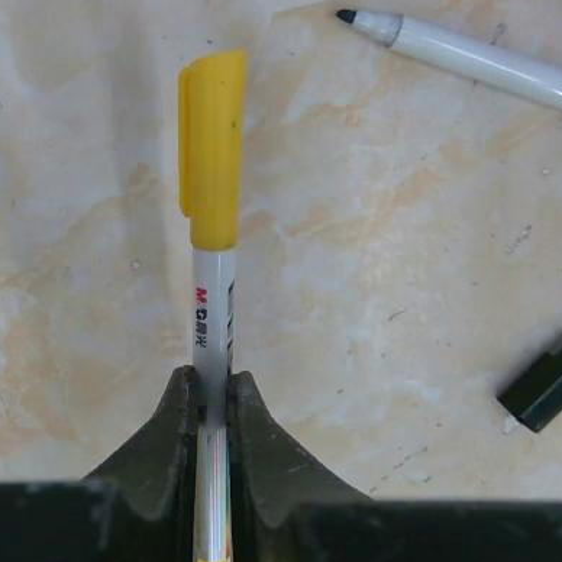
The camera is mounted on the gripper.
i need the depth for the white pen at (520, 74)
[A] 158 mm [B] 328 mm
[A]
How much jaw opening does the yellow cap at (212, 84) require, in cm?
1.3 cm
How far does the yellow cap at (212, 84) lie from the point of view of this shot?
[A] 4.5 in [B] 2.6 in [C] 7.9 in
[A]
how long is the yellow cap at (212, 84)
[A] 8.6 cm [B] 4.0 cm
[B]
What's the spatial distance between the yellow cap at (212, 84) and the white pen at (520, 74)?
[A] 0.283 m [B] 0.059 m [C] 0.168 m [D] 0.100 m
[D]
